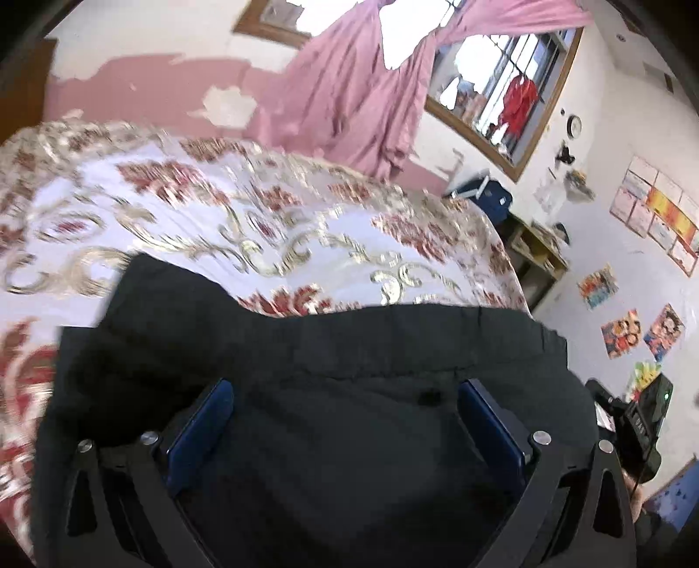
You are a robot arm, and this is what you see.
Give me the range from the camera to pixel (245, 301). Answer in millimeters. around 281mm
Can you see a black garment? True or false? true
